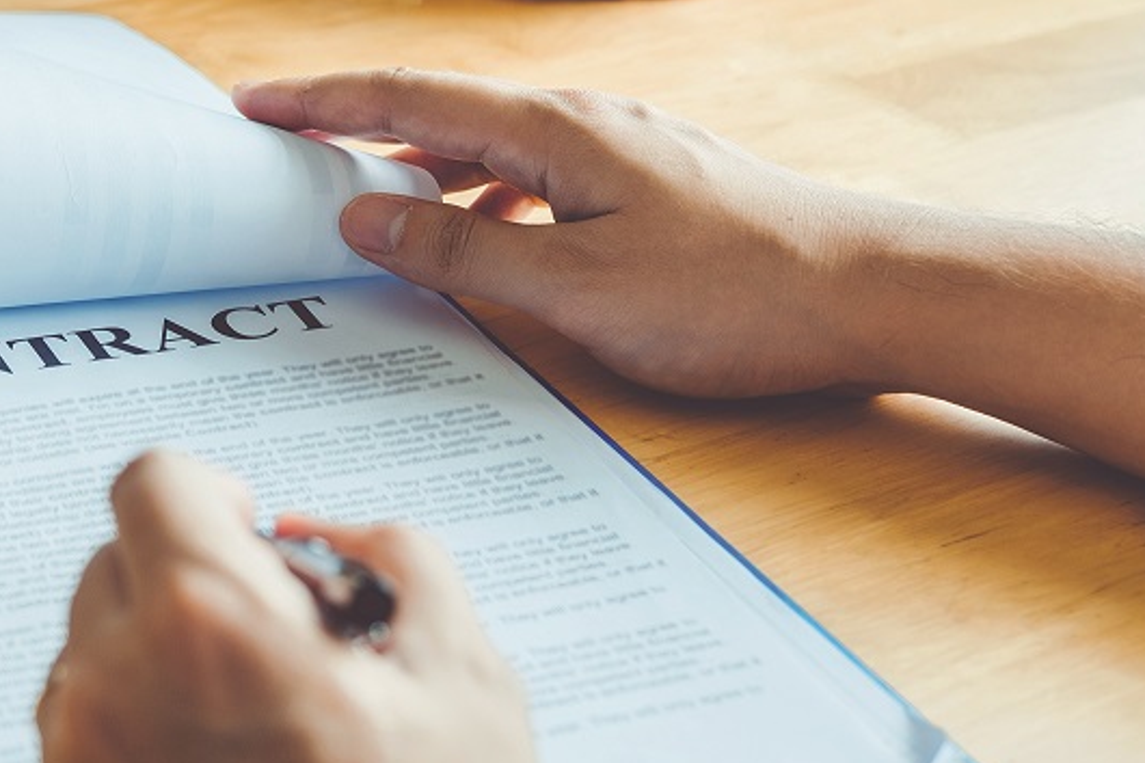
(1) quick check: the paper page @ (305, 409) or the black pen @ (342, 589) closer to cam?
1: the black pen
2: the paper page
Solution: 1
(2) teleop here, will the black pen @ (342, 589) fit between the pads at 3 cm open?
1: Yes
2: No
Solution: 1
